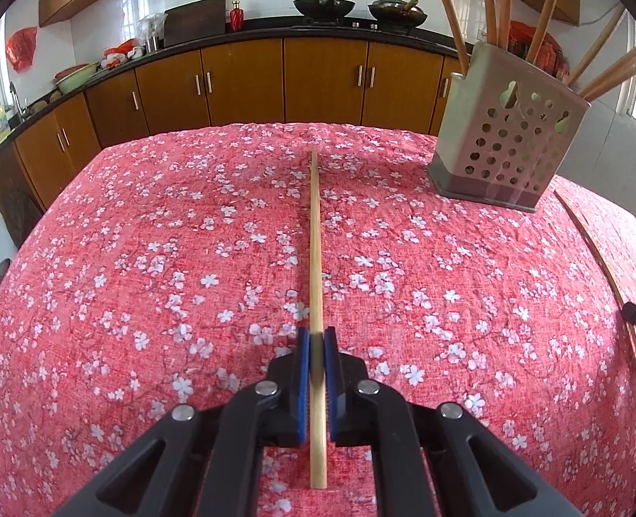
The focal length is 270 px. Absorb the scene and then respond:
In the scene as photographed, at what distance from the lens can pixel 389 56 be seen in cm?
97.4

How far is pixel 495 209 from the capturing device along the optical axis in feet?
0.73

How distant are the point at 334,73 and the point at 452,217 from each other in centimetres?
119.1

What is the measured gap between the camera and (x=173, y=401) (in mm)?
105

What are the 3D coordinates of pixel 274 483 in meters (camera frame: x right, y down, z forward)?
(-0.018, 0.095, 0.084)

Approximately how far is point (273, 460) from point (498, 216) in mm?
263

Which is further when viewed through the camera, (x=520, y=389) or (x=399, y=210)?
(x=399, y=210)

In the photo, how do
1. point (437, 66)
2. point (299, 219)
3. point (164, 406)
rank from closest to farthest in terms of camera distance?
point (164, 406), point (299, 219), point (437, 66)

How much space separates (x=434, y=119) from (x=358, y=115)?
0.42 meters

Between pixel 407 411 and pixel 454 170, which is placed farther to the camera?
pixel 454 170

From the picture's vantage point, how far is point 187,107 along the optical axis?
3.633ft

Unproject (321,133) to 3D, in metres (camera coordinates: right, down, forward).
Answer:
(0.004, -0.146, 0.292)

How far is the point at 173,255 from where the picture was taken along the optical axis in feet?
0.54

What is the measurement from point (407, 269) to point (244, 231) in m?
0.11

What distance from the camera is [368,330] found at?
13.7cm

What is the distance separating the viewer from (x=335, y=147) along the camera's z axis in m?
0.27

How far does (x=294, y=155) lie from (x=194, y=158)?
109 mm

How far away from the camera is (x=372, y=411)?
0.226 ft

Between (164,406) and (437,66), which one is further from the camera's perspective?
(437,66)

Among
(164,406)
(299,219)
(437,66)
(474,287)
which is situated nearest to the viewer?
(164,406)

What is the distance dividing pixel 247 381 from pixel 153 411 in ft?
0.18

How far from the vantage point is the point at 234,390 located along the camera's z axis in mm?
113

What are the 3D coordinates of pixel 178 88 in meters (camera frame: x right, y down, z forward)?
(-0.693, -0.860, 1.016)
